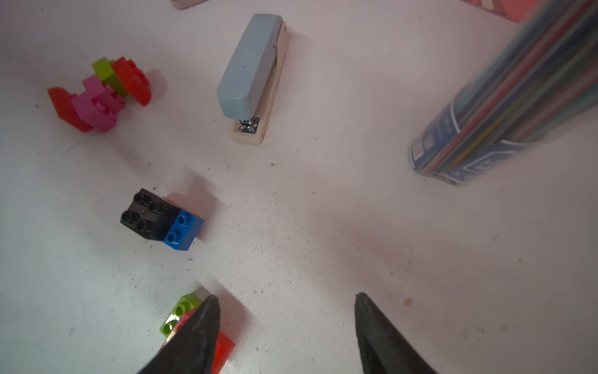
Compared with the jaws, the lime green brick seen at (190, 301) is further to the left in the image.
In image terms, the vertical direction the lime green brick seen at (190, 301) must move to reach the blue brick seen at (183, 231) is up.
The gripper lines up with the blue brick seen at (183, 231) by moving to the left.
